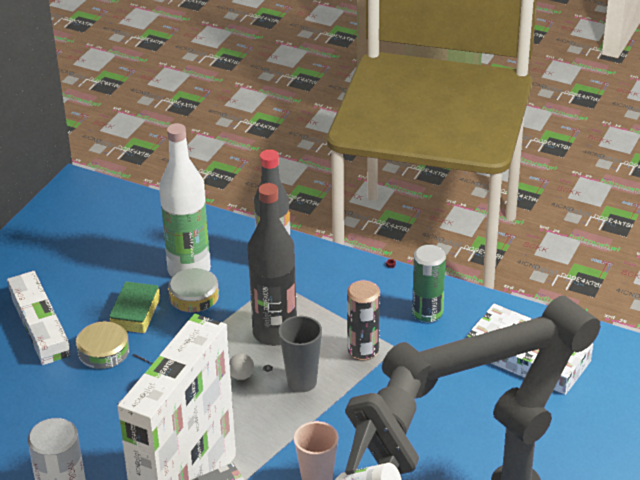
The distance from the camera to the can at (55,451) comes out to 227 centimeters.
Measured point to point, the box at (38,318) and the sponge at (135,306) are 16 centimeters apart.
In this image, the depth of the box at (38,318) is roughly 260 centimeters.
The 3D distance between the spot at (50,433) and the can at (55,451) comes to 4 centimeters.
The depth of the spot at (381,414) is 209 centimeters.
